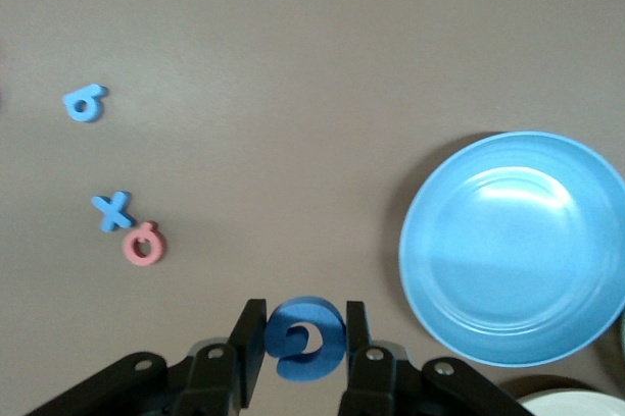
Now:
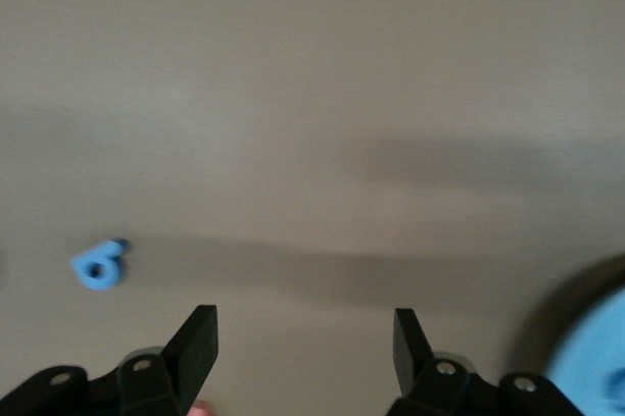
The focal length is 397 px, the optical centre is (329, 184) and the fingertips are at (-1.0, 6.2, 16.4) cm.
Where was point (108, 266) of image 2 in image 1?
[91, 104]
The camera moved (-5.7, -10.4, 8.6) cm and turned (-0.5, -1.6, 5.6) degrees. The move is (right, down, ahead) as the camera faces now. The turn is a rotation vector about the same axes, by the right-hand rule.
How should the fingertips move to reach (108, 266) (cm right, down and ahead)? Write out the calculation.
Match in image 1: (91, 104)
Lens distortion: small
Corrected for the turn = (91, 104) rotated by (0.5, 1.6, -5.6) degrees = (99, 124)
Disparity in y = 124 − 266 = -142 px
Pixels from centre = 124 − 184 = -60 px
Depth = (focal length × move down − pixels from centre × move ahead) ÷ disparity = (397 × (-10.4) − (-60) × 8.6) ÷ (-142) = (-4128.8 − (-516)) ÷ (-142) = -3612.8 ÷ (-142) = 25.4 cm
Right of the camera ≈ -14.3 cm
Down from the camera ≈ 5.3 cm
Offset = (right, down, depth) − fingertips = (-14.3, 5.3, 25.4) − (-1.0, 6.2, 16.4) = (-13.3, -0.9, 9.0) cm
Between the fingers? no
